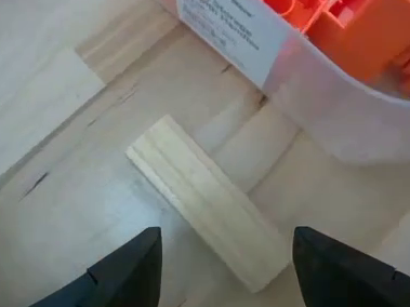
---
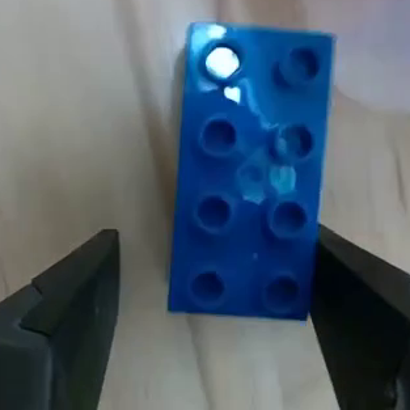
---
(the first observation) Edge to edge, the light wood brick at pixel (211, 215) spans 2.3 centimeters.
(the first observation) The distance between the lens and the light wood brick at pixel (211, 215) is 13.6 centimeters.
